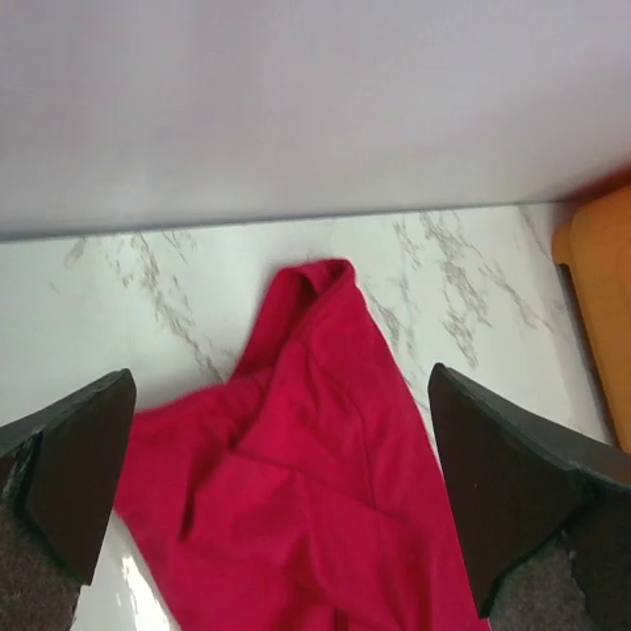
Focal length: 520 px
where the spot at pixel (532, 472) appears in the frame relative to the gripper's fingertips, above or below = below
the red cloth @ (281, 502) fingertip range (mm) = 140
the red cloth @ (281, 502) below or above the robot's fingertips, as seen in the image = below
